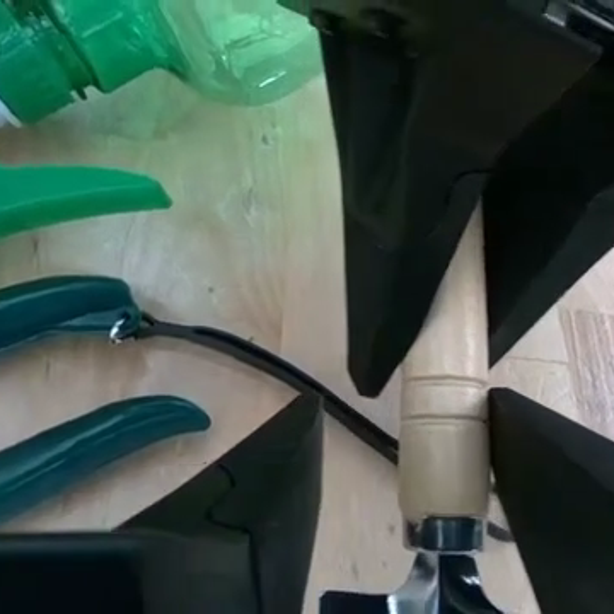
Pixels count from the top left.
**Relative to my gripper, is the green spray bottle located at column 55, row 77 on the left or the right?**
Left, I think.

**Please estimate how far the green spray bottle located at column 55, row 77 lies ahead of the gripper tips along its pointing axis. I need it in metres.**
Roughly 0.065 metres ahead of the tips.

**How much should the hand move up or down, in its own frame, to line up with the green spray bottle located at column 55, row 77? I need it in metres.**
Go 0.064 metres up.

